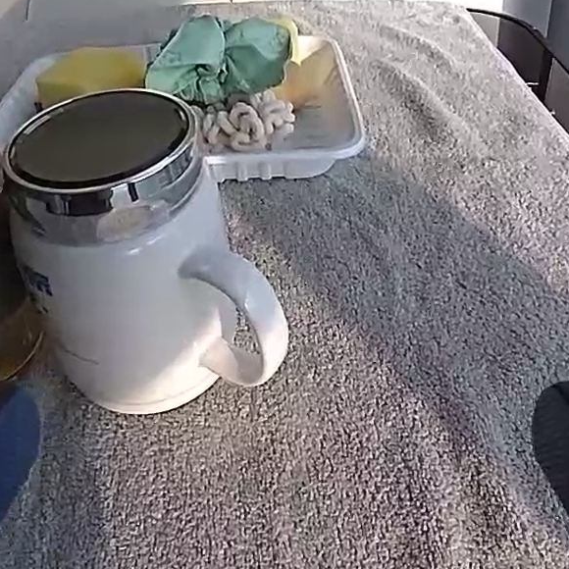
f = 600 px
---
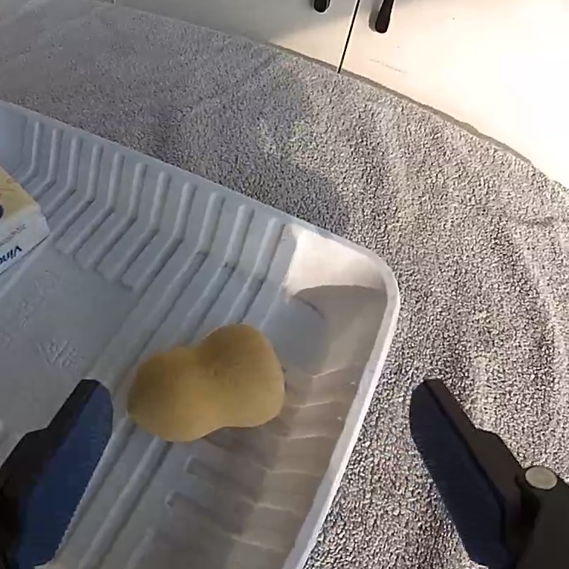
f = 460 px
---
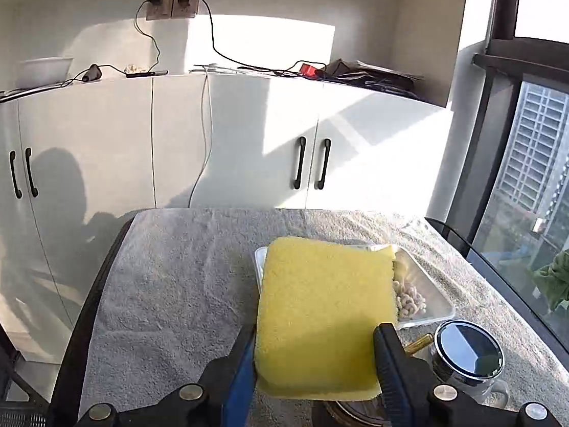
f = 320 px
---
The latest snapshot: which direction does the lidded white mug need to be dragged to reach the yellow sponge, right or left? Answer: left
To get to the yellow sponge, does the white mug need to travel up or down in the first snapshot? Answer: up
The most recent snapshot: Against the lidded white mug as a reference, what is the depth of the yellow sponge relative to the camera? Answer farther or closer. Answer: closer
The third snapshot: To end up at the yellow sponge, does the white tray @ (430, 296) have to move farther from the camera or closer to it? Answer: closer
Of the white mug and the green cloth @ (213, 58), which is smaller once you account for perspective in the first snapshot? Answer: green cloth
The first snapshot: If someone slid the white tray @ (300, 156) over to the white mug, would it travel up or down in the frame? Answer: down
